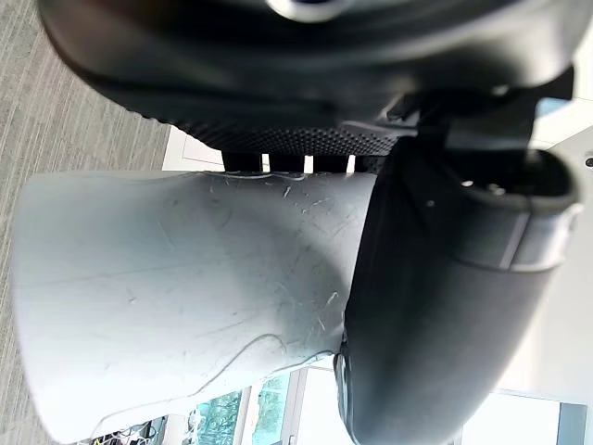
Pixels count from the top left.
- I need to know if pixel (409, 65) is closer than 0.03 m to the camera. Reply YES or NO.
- NO
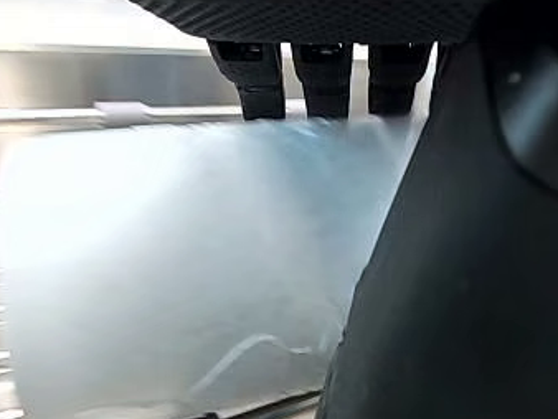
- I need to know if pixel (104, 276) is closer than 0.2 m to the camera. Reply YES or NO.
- YES
